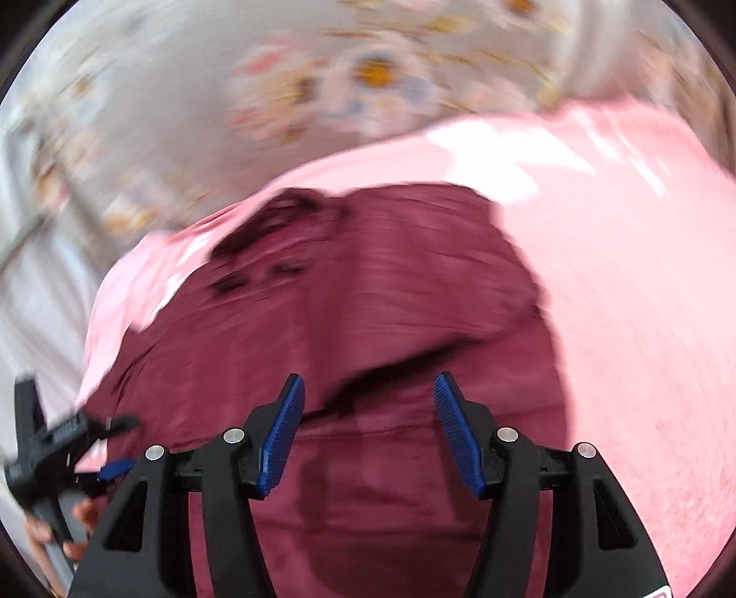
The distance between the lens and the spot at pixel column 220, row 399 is 0.196m.
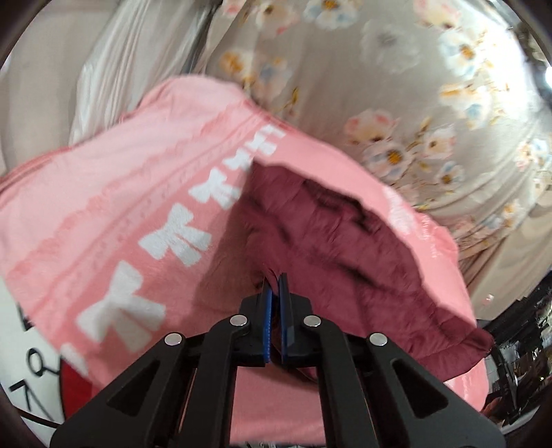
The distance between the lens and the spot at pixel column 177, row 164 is 0.405m.
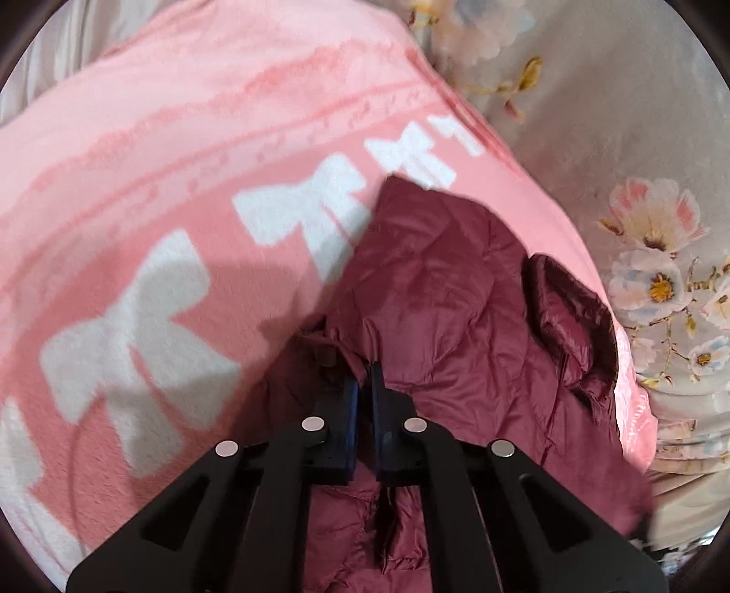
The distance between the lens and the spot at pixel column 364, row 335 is 0.132m.
